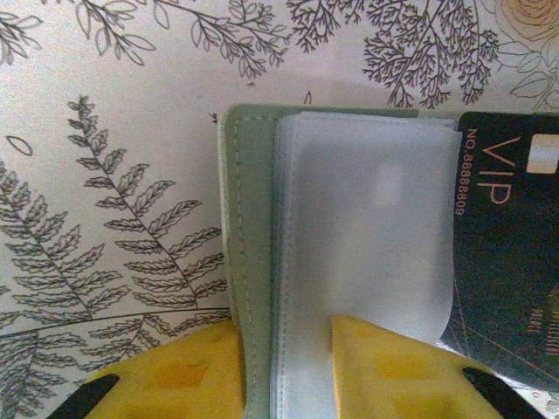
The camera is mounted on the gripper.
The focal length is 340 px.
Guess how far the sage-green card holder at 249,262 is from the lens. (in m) 0.086 m
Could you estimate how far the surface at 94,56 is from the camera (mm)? 72 mm
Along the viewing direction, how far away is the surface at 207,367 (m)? 0.067 m
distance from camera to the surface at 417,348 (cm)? 7.1 cm
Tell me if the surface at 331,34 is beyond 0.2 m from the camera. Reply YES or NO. NO
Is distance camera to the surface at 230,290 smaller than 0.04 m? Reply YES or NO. NO
